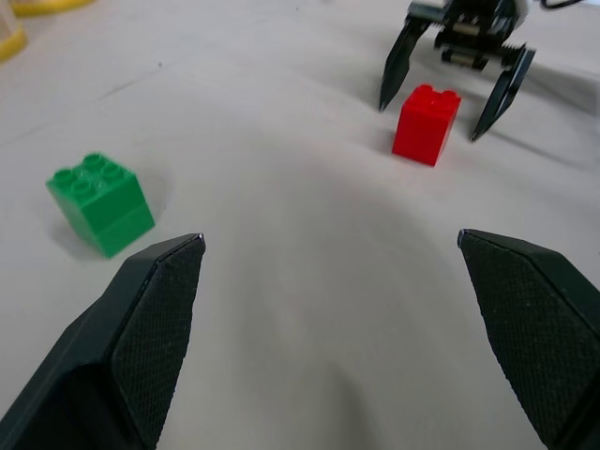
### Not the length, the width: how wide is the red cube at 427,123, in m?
Approximately 0.033 m

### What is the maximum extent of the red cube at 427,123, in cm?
Approximately 4.6 cm

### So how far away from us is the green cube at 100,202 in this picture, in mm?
Approximately 173 mm

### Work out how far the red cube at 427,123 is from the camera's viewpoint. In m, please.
Approximately 0.228 m

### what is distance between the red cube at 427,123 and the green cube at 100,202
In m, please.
Approximately 0.189 m

